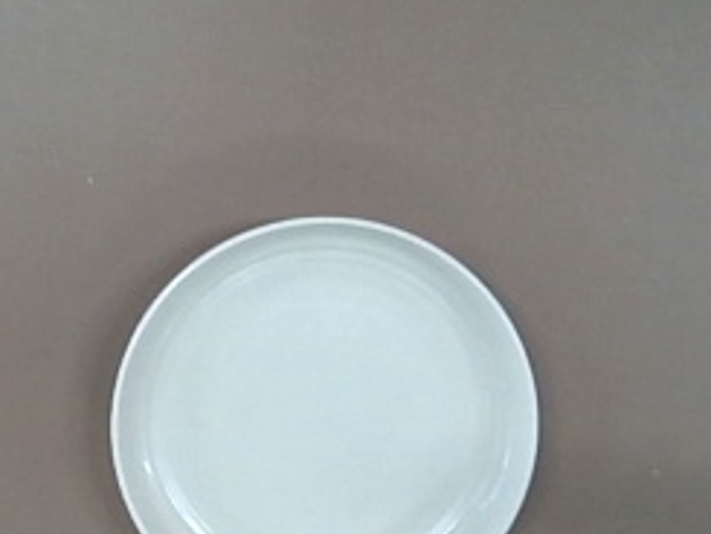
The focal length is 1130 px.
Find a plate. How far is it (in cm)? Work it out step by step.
Location: (326, 393)
Endpoints: (111, 426), (535, 426)
Span in the image = 535 - 111 = 424 px
Actual span ~ 19.8 cm
Distance = focal length * actual span / span in the image = 1130 * 19.8 / 424 = 52.8 cm
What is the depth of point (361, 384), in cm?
53.8
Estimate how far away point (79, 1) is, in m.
0.516
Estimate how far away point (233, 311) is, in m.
0.530
